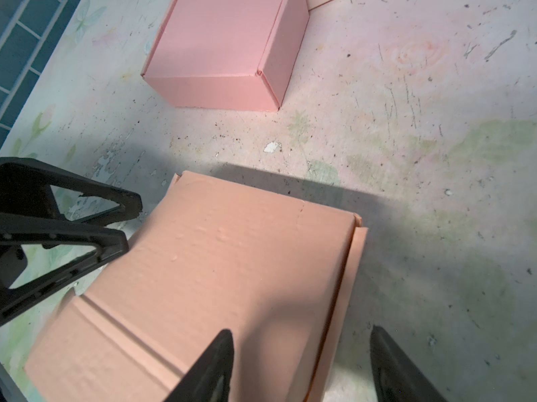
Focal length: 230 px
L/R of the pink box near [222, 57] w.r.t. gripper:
left
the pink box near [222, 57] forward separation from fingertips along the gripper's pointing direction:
17.9 cm
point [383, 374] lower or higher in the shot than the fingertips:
lower
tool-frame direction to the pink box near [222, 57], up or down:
up
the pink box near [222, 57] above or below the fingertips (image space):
above
